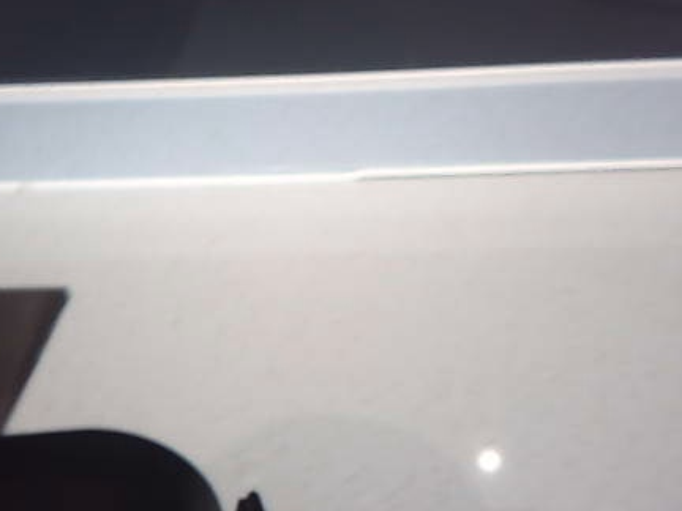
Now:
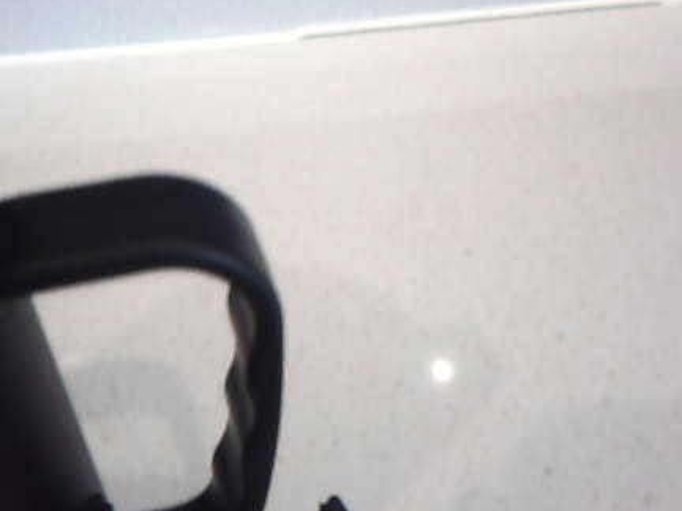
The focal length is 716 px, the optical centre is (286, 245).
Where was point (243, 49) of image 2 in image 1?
[305, 186]
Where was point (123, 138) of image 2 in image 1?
[188, 275]
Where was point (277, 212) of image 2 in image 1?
[318, 370]
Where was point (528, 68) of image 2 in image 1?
[572, 231]
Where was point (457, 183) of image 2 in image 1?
[490, 356]
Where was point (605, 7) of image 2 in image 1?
[656, 167]
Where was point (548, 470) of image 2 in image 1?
out of view
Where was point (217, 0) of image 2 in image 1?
[284, 142]
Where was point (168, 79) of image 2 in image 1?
[233, 214]
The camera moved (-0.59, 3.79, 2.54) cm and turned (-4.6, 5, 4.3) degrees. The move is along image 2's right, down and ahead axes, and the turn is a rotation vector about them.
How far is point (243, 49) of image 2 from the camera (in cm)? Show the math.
Match in image 1: (305, 186)
Lens distortion: small
Without the rotation = (305, 186) rotated by (4.6, -5, -4.3) degrees = (236, 129)
Shift in y = 129 - 49 = 80 px
Pixels from centre = 129 - 245 = -116 px
Depth = (focal length * move down - pixels from centre * move ahead) / shift = (716 * 3.79 - (-116) * 2.54) / 80 = (2713.64 - (-294.64)) / 80 = 3008.28 / 80 = 37.6 cm
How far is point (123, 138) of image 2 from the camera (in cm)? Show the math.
Match in image 1: (188, 275)
Lens distortion: small
Without the rotation = (188, 275) rotated by (4.6, -5, -4.3) degrees = (124, 227)
Shift in y = 227 - 138 = 89 px
Pixels from centre = 227 - 245 = -18 px
Depth = (focal length * move down - pixels from centre * move ahead) / shift = (716 * 3.79 - (-18) * 2.54) / 89 = (2713.64 - (-45.72)) / 89 = 2759.36 / 89 = 31.0 cm
